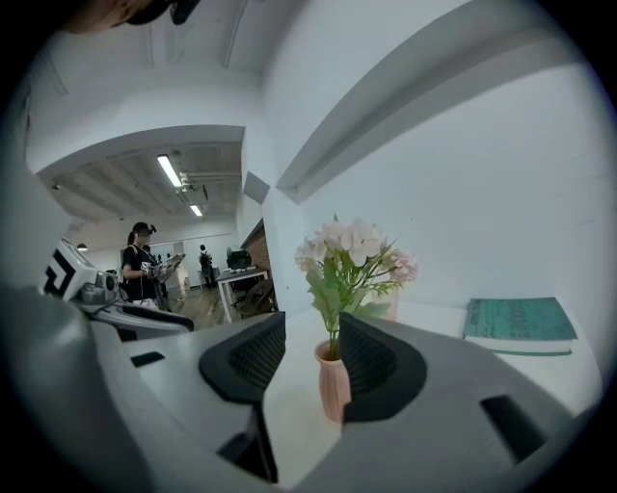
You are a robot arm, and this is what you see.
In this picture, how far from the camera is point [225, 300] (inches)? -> Roughly 75 in from the viewpoint.
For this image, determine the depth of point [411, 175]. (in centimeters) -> That's 38 cm.
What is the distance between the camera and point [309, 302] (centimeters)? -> 102 cm, roughly.
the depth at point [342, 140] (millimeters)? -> 590 mm or so.
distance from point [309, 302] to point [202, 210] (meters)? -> Around 5.54 m.
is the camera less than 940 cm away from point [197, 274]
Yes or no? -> Yes
